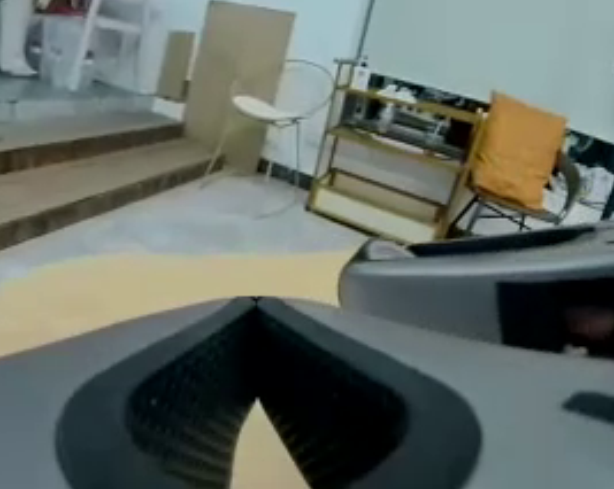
Tell me the distance between the spot at x=297, y=219 and the spot at x=49, y=5. In m, please. A rough figure will do.
Answer:
2.3 m
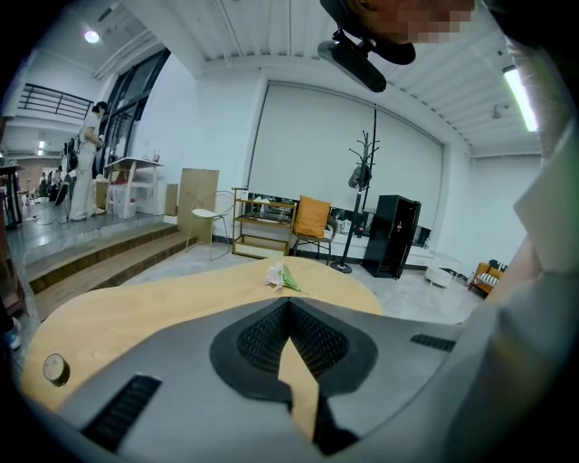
Tell me the distance between the spot at x=205, y=134 and the spot at x=178, y=175. In m, please. A rough figure will do.
Answer:
0.7 m
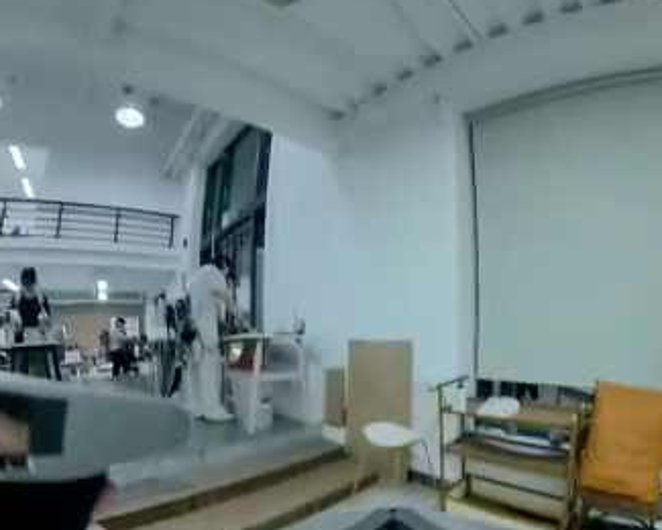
Tell me the distance between the spot at x=170, y=394 and the spot at x=214, y=386. In m, please. A rough figure will do.
Answer:
0.4 m
